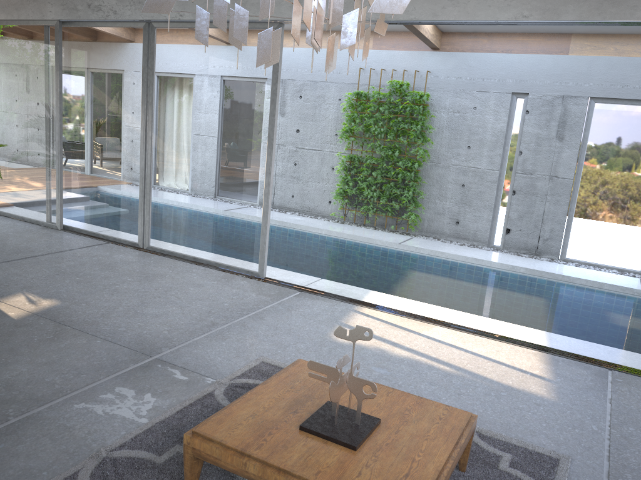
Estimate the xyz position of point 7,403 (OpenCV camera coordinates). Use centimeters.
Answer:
(-184, 96, 326)

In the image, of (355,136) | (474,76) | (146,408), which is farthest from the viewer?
(355,136)

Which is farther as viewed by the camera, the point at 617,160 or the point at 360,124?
the point at 360,124

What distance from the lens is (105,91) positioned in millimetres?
6980

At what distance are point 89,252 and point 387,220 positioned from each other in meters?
5.12

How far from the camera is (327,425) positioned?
265 centimetres

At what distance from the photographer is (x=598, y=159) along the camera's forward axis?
8.24 meters

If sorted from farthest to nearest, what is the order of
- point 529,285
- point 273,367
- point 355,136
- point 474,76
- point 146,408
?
point 355,136 > point 474,76 > point 529,285 > point 273,367 > point 146,408

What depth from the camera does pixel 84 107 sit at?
23.6 ft

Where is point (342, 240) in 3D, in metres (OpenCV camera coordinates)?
(0.35, 0.02, 8.95)

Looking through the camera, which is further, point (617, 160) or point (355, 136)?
point (355, 136)

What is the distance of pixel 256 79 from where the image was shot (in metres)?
5.92

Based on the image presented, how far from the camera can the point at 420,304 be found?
19.2ft

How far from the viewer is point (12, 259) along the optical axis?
19.9ft

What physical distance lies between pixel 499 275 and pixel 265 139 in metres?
3.83

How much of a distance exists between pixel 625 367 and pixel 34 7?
7.86 meters

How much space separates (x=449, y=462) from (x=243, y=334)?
7.99 feet

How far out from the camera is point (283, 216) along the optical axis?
33.5 feet

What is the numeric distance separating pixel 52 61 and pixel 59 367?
5.01 m

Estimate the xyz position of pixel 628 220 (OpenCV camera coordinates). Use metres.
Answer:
(4.53, -0.29, 8.16)

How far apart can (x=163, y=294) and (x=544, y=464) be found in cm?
367

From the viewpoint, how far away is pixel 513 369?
14.5 ft

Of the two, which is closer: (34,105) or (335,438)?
(335,438)
